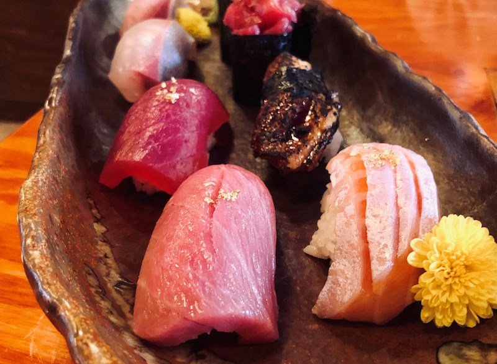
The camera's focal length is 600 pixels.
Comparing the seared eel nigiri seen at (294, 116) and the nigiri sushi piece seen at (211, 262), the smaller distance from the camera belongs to the nigiri sushi piece.
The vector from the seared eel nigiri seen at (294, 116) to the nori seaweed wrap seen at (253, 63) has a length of 0.044 m.
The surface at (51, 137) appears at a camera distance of 0.198 m.
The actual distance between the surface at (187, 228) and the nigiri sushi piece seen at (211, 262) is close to 0.014 m.
